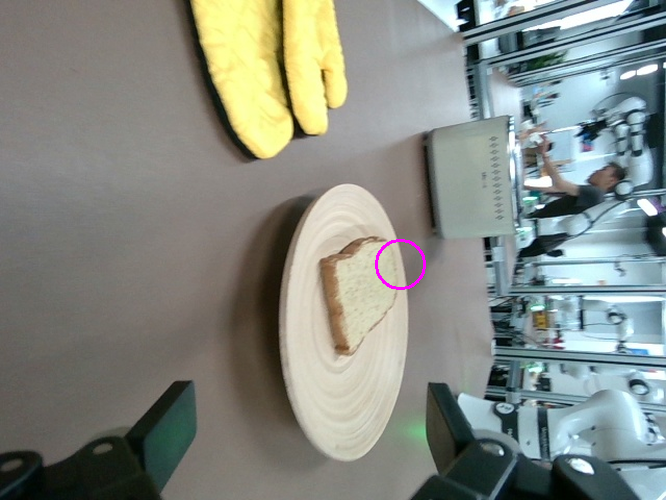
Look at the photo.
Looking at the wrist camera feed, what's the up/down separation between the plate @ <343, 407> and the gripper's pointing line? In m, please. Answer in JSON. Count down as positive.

{"down_m": 0.134}

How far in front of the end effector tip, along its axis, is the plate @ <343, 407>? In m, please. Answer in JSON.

{"estimate_m": 0.275}

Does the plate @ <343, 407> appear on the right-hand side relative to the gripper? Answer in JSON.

{"estimate": true}

